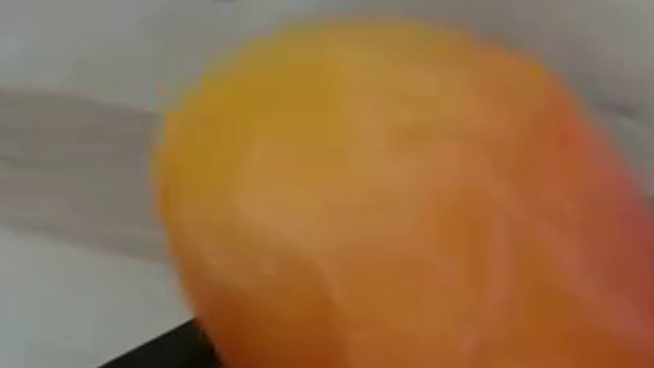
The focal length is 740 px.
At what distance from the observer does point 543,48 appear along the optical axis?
0.095m

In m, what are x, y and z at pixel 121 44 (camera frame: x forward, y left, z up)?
(0.106, 0.028, 0.019)

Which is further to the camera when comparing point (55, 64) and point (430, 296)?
point (55, 64)

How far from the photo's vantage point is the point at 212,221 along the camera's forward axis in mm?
78

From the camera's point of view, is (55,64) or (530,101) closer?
(530,101)

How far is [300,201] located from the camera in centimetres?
7.3

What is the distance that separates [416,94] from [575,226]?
2.1cm

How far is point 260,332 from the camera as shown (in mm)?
77

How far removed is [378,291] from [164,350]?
0.033 metres

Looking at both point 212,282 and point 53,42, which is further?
point 53,42

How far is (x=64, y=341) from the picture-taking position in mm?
126

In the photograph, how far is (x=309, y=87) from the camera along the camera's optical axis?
0.077 meters

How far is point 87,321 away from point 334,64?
2.73 inches

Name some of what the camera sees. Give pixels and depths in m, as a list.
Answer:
- long red-orange fruit [443,307]: 0.068 m

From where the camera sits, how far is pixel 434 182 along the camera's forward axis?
6.9 centimetres

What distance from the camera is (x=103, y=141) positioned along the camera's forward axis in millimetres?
113

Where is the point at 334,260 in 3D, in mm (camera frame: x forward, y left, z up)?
(71, -1, -7)
